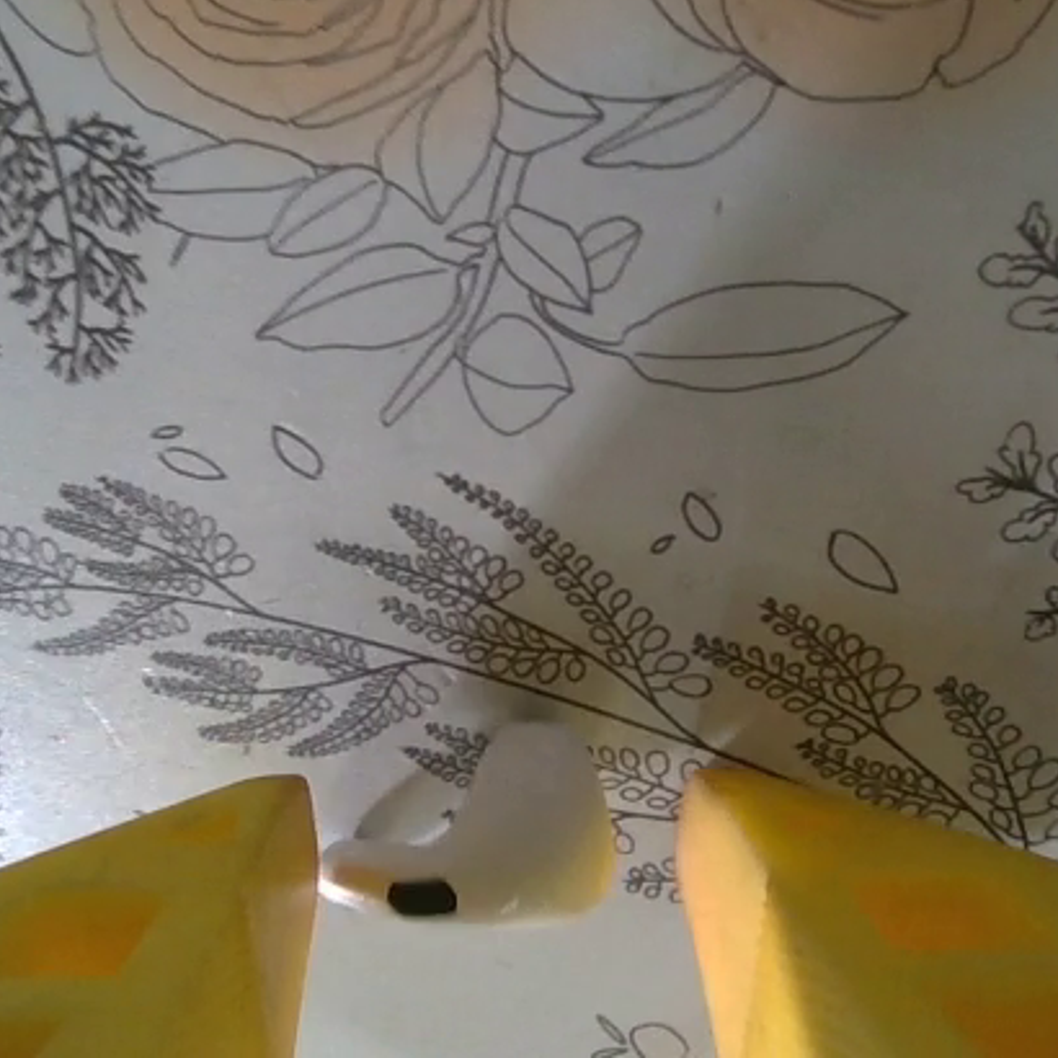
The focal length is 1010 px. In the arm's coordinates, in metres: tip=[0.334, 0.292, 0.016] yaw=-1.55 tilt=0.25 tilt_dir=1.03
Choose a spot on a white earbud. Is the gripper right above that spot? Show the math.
White earbud: pixel (483, 847)
Spot straight below the gripper: (508, 821)
Error right in the image ~ 0.000 m
Error up in the image ~ 0.006 m (measured in the arm's xy plane; from this camera angle, the point appears below the landing spot)
Image right, in the arm's axes = (cos(yaw), sin(yaw)) = (cos(-1.55), sin(-1.55)) = (0.021, -1.000)
Image up, in the arm's axes = (-sin(yaw), cos(yaw)) = (1.000, 0.021)
Move = error right * image right + error up * image up = 0.000 * (0.021, -1.000) + 0.006 * (1.000, 0.021) = (0.006, 0.000) m
New position = tip + move = (0.334, 0.292) + (0.006, 0.000) = (0.340, 0.292) m
Length of the move = sqrt(0.006**2 + 0.000**2) = 0.006 m
Lined up (within 0.02 m)? 0.006 < 0.02, so yes
